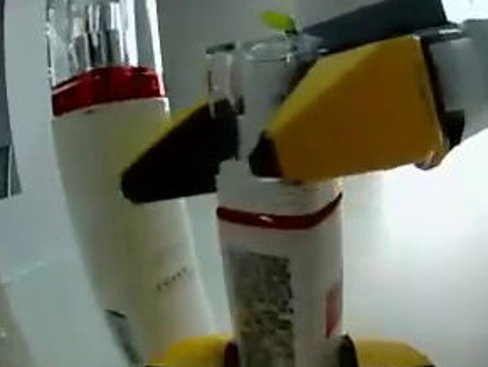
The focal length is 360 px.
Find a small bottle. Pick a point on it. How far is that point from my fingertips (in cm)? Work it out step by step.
Where the fingertips would meet: at (275, 312), depth ≈ 12.4 cm
Small bottle: at (281, 233), depth ≈ 7.5 cm
Ahead = object depth - fingertip depth = 7.5 - 12.4 = -4.9 cm
Right of the fingertips ≈ 0.2 cm
Down from the fingertips ≈ -3.8 cm
Straight-line distance = √(ahead² + right² + down²) = √((-4.9)² + 0.2² + (-3.8)²) = 6.2 cm
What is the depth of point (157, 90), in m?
0.12
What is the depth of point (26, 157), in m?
2.04
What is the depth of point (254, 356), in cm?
8.9
